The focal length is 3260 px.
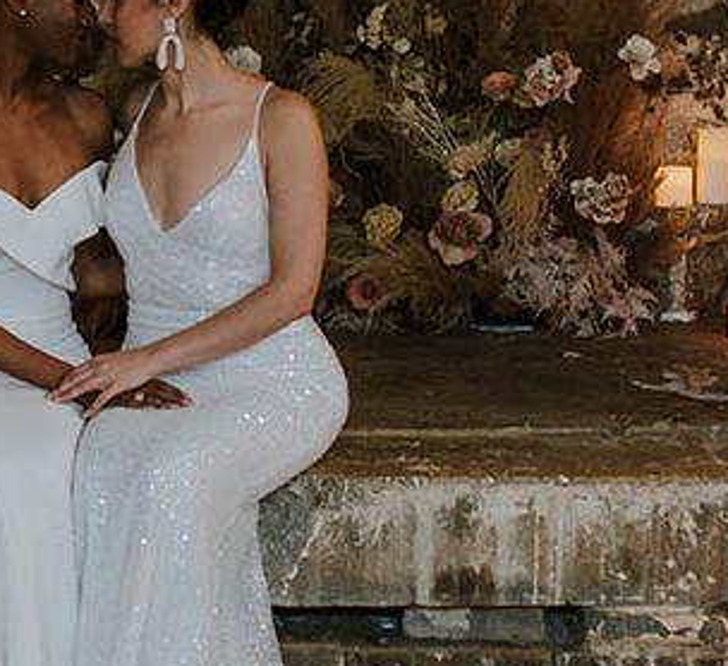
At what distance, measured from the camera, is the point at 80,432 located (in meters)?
5.71

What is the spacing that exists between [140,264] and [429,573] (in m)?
0.77

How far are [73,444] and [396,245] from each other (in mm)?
1772

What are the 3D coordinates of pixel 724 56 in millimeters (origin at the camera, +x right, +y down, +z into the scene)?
(861, -661, 7759)

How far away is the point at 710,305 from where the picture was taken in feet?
25.5

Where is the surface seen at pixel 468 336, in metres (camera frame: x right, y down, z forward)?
(0.23, 0.01, 7.32)

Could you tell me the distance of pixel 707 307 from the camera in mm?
7754

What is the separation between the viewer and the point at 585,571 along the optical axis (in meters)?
5.96

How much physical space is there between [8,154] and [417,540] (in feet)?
3.45

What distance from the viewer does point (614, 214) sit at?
732 centimetres

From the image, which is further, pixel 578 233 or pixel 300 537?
pixel 578 233

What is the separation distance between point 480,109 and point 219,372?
1717 millimetres

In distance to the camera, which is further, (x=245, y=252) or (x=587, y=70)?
(x=587, y=70)

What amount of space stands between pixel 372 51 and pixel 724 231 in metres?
0.99

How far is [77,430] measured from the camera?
18.8ft

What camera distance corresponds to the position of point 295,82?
7.41 meters

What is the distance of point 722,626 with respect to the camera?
19.6ft

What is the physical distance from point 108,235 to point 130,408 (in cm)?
58

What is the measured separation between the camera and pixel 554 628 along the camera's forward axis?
6.06 meters

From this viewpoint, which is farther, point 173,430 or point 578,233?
point 578,233

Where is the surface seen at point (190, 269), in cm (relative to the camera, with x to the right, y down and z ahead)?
(-31, -12, 591)
